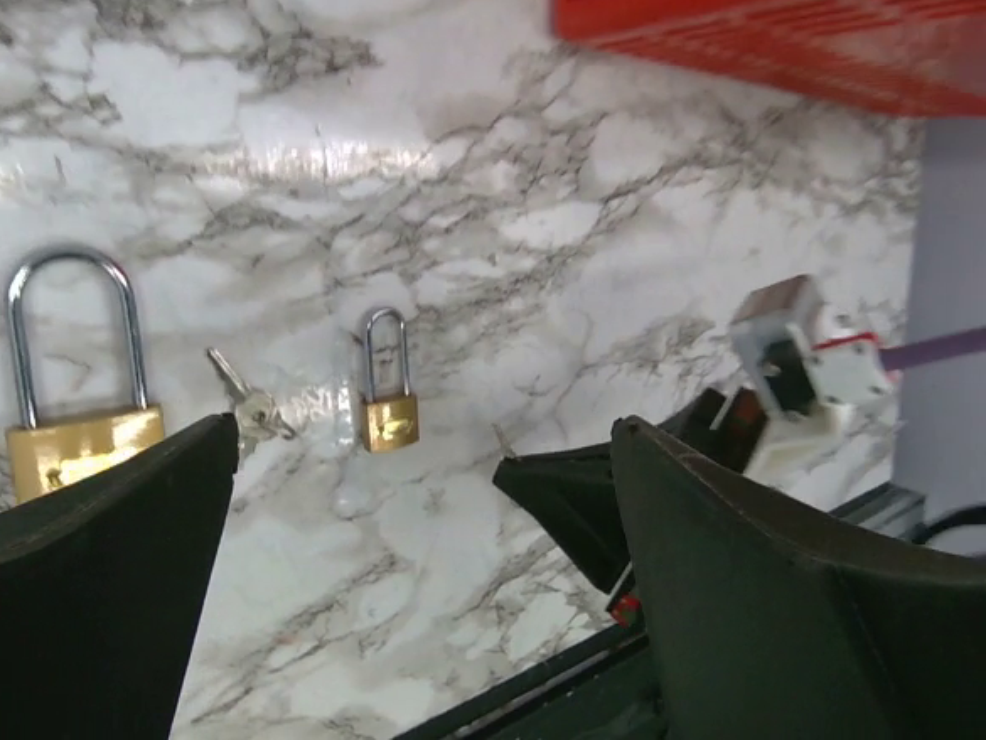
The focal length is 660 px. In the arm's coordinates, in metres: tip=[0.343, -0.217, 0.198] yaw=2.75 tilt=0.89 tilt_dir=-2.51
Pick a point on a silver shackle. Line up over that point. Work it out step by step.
Silver shackle: at (63, 252)
Spot straight below the gripper: (223, 335)
Gap right in the picture ≈ -0.061 m
Gap up in the picture ≈ 0.039 m
Picture right, in the arm's axes = (cos(yaw), sin(yaw)) = (cos(2.75), sin(2.75)) = (-0.924, 0.382)
Picture up, in the arm's axes = (-sin(yaw), cos(yaw)) = (-0.382, -0.924)
Move = gap right × picture right + gap up × picture up = -0.061 × (-0.924, 0.382) + 0.039 × (-0.382, -0.924) = (0.041, -0.059) m
Target = tip + move = (0.343, -0.217) + (0.041, -0.059) = (0.384, -0.276) m
Length of the move = √(0.041² + (-0.059)²) = 0.072 m
Lined up already (within 0.02 m)? 0.072 ≥ 0.02, so no
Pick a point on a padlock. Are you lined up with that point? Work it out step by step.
Padlock: at (63, 452)
Spot straight below the gripper: (223, 335)
Gap right in the picture ≈ -0.068 m
Gap up in the picture ≈ -0.040 m
Picture right, in the arm's axes = (cos(yaw), sin(yaw)) = (cos(2.75), sin(2.75)) = (-0.924, 0.382)
Picture up, in the arm's axes = (-sin(yaw), cos(yaw)) = (-0.382, -0.924)
Move = gap right × picture right + gap up × picture up = -0.068 × (-0.924, 0.382) + (-0.040) × (-0.382, -0.924) = (0.078, 0.011) m
Target = tip + move = (0.343, -0.217) + (0.078, 0.011) = (0.421, -0.206) m
Length of the move = √(0.078² + 0.011²) = 0.079 m
Lined up (within 0.02 m)? 0.079 ≥ 0.02, so no
